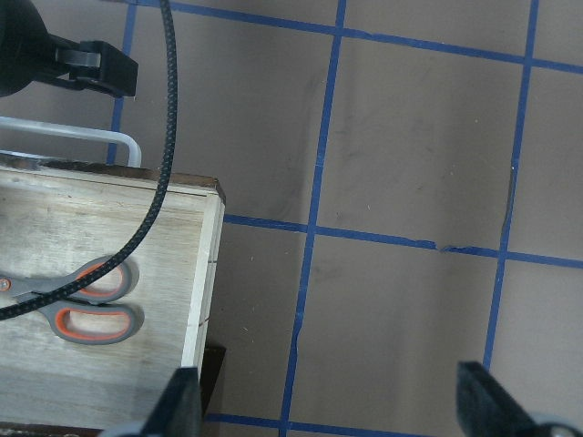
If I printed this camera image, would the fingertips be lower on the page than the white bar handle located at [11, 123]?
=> Yes.
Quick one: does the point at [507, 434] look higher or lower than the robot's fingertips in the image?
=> Lower.
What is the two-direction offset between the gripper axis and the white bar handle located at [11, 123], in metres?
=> 0.253 m to the left and 0.119 m up.
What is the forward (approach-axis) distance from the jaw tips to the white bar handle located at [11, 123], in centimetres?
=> Roughly 20.7 cm.
